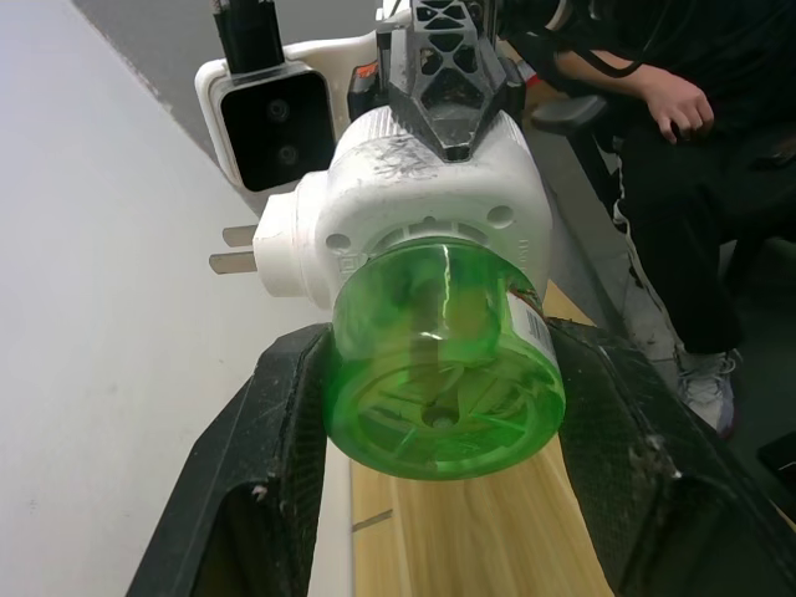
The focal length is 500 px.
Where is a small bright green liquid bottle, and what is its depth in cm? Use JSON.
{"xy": [445, 388], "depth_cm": 7.9}
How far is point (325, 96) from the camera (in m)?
0.18
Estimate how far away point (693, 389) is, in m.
1.04
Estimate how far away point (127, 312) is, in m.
0.37
